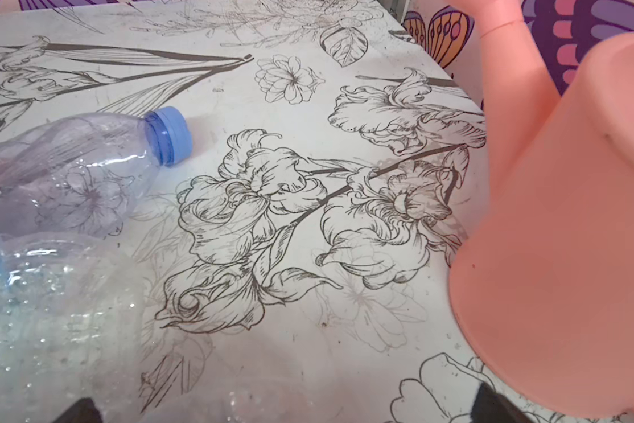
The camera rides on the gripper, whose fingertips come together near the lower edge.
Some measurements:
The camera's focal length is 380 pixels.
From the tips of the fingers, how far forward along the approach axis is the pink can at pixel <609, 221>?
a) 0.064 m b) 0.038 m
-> b
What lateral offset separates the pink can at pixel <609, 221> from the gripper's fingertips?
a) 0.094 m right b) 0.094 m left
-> a
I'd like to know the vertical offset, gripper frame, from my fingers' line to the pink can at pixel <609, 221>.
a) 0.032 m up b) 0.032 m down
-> a
